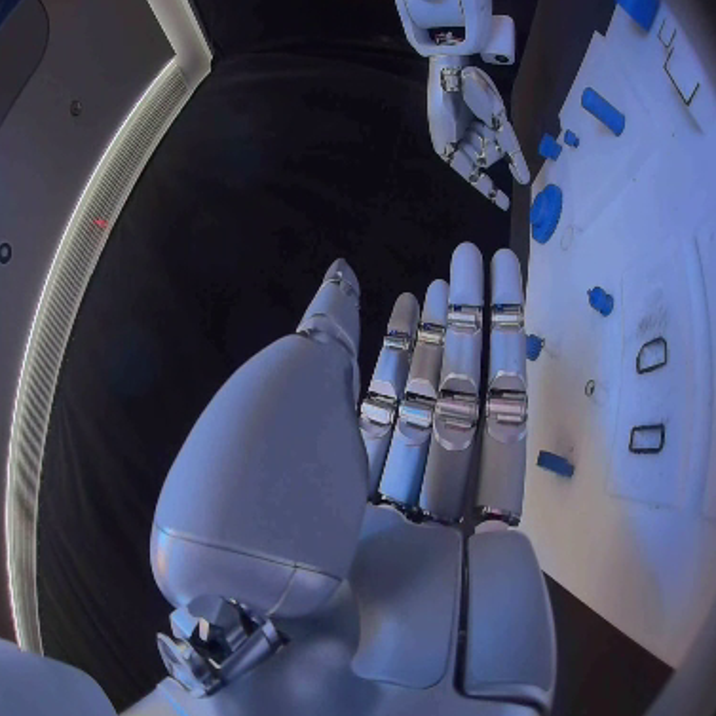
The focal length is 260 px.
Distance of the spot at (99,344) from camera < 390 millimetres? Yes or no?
No.

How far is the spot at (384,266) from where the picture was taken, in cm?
Approximately 66 centimetres.

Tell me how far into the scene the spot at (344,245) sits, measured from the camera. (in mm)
Approximately 672 millimetres.

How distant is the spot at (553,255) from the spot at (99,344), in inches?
Approximately 50 inches.

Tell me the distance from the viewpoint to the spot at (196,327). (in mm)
Approximately 656 millimetres.

